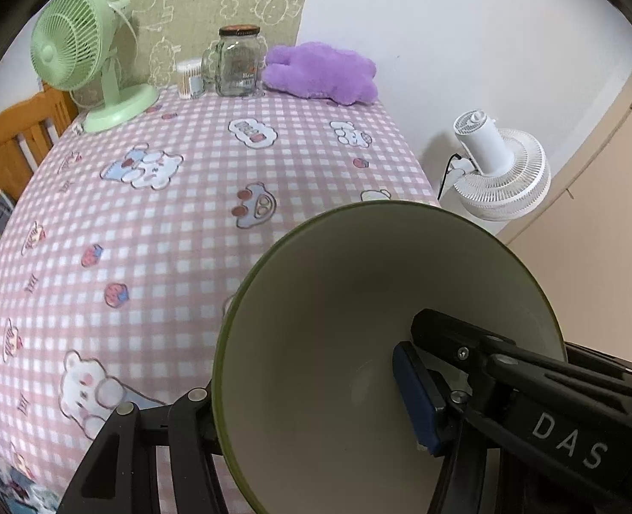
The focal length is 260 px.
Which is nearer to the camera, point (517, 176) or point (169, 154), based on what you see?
point (169, 154)

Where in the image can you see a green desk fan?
(77,53)

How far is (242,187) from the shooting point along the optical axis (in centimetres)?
29.0

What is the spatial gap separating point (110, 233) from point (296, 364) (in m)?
0.269

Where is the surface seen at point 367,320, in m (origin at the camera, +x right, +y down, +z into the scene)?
(0.023, 0.029, 0.114)

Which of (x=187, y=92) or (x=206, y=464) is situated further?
(x=187, y=92)

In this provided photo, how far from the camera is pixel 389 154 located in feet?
1.268

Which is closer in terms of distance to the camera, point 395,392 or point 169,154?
point 395,392

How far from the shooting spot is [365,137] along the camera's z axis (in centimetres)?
40.0

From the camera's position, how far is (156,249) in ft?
0.753

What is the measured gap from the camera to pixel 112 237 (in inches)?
8.86

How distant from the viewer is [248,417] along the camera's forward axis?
2.45 inches

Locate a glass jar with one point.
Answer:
(239,62)

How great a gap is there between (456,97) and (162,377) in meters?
0.808

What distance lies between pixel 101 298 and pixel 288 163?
269 mm

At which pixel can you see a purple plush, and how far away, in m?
[321,72], 0.400 m

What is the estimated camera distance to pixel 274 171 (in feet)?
1.031

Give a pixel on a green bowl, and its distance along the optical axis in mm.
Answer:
(346, 327), 111 mm

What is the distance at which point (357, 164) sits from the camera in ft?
1.162

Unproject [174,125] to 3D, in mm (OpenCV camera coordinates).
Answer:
(-228, -214, 341)

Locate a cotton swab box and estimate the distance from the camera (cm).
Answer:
[188,79], 35.7 cm

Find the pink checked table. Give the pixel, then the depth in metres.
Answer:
(154, 216), 0.249 metres

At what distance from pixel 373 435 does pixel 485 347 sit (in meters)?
0.064
